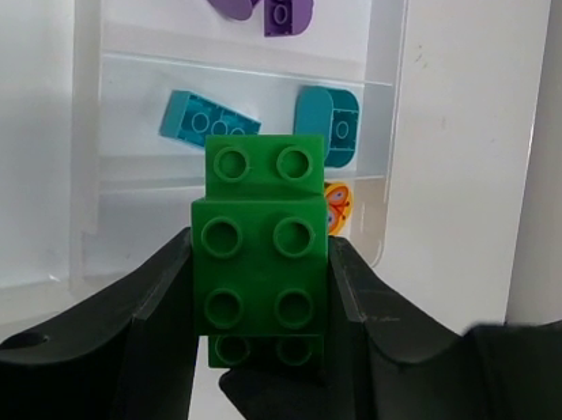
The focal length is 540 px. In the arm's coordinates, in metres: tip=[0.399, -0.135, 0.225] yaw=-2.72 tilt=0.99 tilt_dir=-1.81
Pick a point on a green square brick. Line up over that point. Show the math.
Green square brick: at (260, 252)
Spot straight below the gripper: (19, 172)
Error right in the image ≈ -0.015 m (as if seen from straight overhead; perspective puts the point's pixel right of the landing spot)
Error up in the image ≈ 0.004 m
Image right, in the arm's axes = (cos(yaw), sin(yaw)) = (cos(-2.72), sin(-2.72)) = (-0.912, -0.409)
Image up, in the arm's axes = (-sin(yaw), cos(yaw)) = (0.409, -0.912)
Move = error right · image right + error up · image up = -0.015 · (-0.912, -0.409) + 0.004 · (0.409, -0.912) = (0.015, 0.002) m
New position = tip + move = (0.399, -0.135) + (0.015, 0.002) = (0.414, -0.133) m
Length of the move = √(0.015² + 0.002²) = 0.015 m
Lined up to begin with (within 0.02 m)? 0.015 < 0.02, so yes
